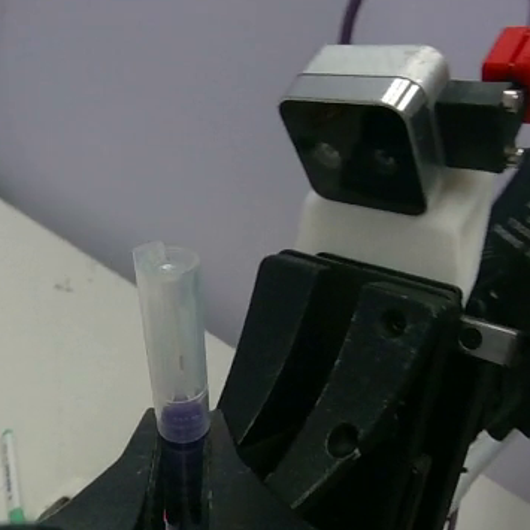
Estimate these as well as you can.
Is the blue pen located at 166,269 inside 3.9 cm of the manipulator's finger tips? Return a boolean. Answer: False
